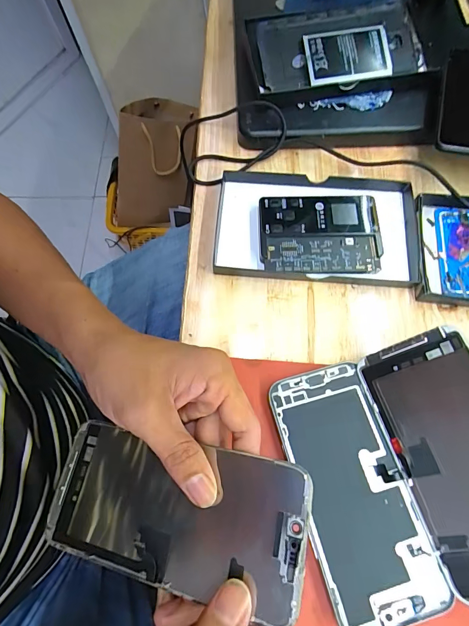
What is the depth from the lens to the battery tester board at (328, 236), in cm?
31.1
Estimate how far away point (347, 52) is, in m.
0.325
